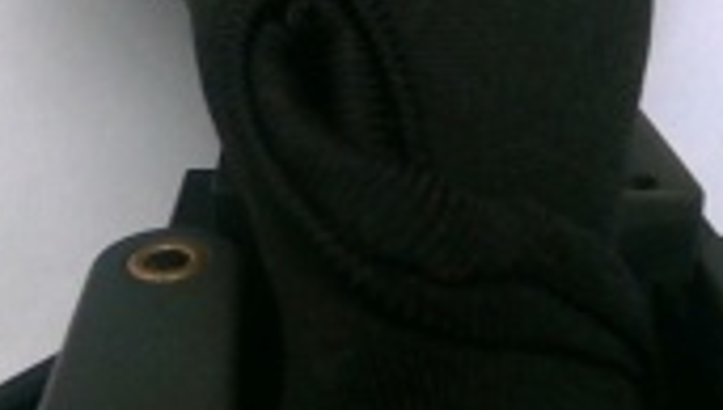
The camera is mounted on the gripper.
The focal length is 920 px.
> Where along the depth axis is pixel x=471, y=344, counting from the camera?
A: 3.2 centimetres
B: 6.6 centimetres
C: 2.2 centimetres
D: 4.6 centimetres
B: 6.6 centimetres
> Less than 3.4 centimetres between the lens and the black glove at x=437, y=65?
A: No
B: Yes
A: No
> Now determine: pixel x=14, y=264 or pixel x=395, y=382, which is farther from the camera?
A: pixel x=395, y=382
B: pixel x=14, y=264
B: pixel x=14, y=264
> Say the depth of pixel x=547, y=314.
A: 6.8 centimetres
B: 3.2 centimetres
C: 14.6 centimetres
A: 6.8 centimetres
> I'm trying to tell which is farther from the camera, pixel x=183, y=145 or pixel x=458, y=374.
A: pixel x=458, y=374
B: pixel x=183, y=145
B: pixel x=183, y=145
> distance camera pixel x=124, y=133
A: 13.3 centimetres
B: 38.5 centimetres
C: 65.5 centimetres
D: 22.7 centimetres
A: 13.3 centimetres
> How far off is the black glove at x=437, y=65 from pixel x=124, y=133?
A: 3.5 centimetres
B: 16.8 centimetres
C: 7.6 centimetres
C: 7.6 centimetres
